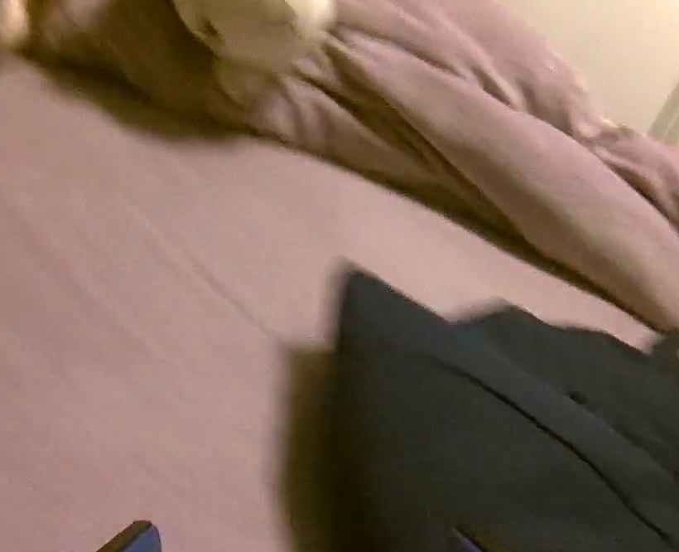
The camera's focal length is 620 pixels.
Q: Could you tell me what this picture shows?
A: A slightly blurry close-up shows dark fabric lying on a pink bed surface, with rumpled pink bedding and a pale object behind it.
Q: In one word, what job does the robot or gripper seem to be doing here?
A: Folding
Q: What's the distance from my viewpoint to the point seen at column 589, row 465 in millimeters? Roughly is fine. Just the number.
A: 295
Q: i need the depth for pixel column 265, row 140
In millimeters, please. Roughly is fine. Just the number.
A: 634
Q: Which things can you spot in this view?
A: I can see a pink sheet, a bunched-up pink cover, a dark piece of fabric, part of a pale object at the top, and the gripper's tips at the bottom edge.
Q: Pixel column 295, row 143 or pixel column 38, row 229, which one's closer?
A: pixel column 38, row 229
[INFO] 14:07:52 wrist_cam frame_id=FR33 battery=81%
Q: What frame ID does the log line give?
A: The frame ID is FR33.
